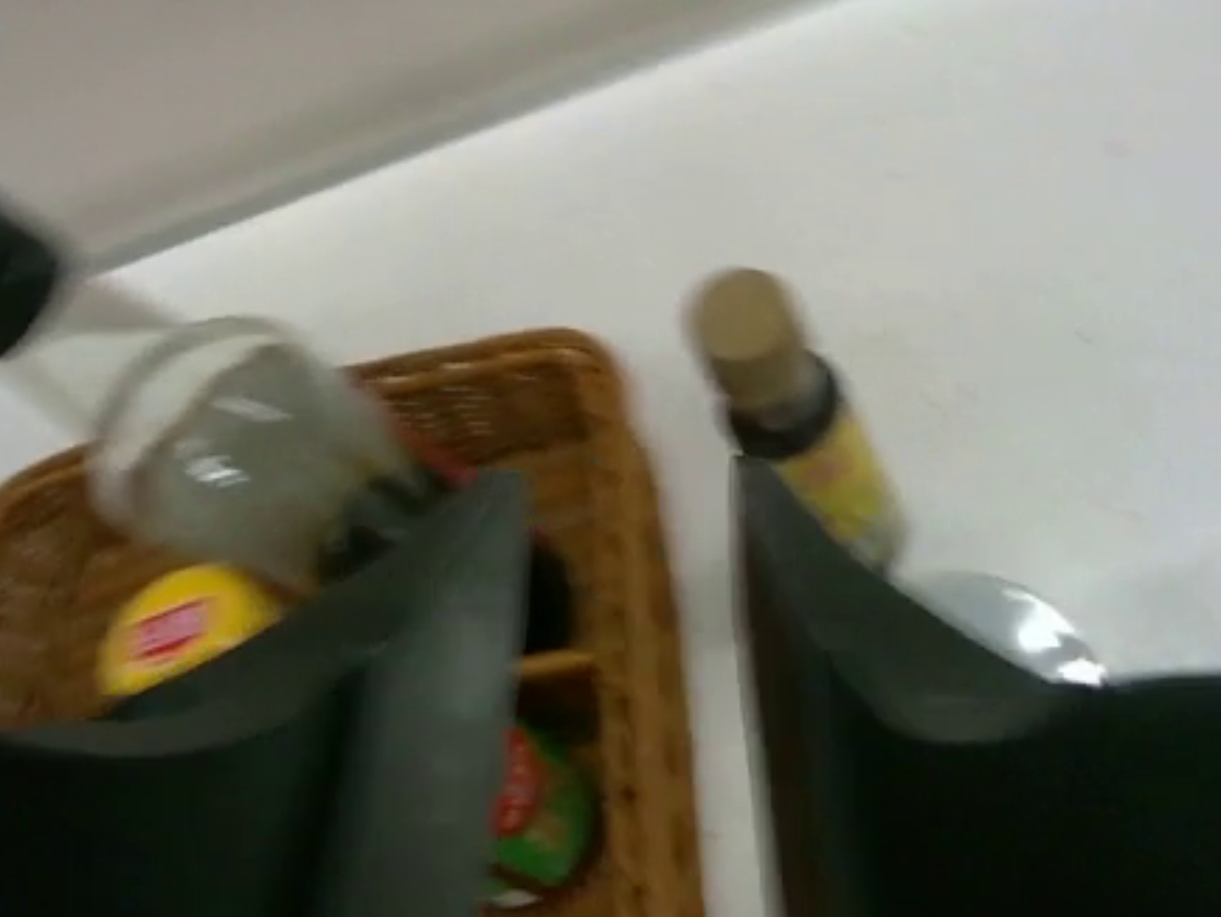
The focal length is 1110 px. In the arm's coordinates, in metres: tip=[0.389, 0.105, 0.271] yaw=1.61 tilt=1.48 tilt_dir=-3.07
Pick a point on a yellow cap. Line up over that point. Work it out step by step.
Yellow cap: pixel (744, 313)
Spot straight below the gripper: (914, 829)
Gap right in the image: about -0.006 m
Gap up in the image: about 0.095 m
Image right, in the arm's axes = (cos(yaw), sin(yaw)) = (cos(1.61), sin(1.61)) = (-0.039, 0.999)
Image up, in the arm's axes = (-sin(yaw), cos(yaw)) = (-0.999, -0.039)
Move = gap right * image right + gap up * image up = -0.006 * (-0.039, 0.999) + 0.095 * (-0.999, -0.039) = (-0.095, -0.010) m
Target = tip + move = (0.389, 0.105) + (-0.095, -0.010) = (0.294, 0.095) m
Length of the move = sqrt((-0.095)^2 + (-0.010)^2) = 0.096 m
Already lined up (within 0.02 m)? 0.096 >= 0.02, so no
